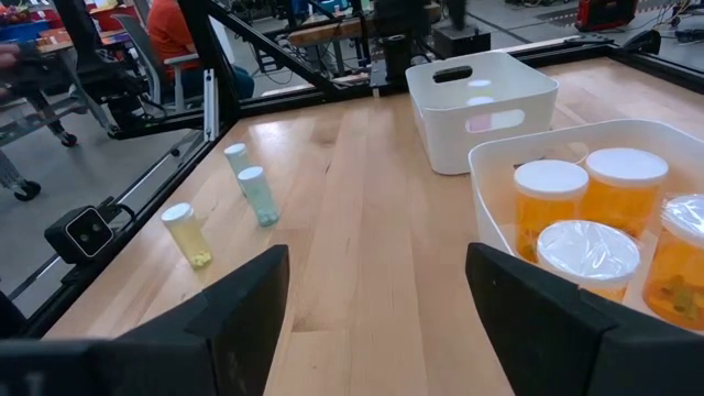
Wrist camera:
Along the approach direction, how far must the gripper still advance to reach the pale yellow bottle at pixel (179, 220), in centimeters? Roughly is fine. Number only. 20
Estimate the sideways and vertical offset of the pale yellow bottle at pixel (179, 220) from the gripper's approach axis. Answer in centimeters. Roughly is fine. 17 left, 7 down
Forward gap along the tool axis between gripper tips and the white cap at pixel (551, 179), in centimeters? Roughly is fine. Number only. 14
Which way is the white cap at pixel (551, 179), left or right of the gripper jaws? right
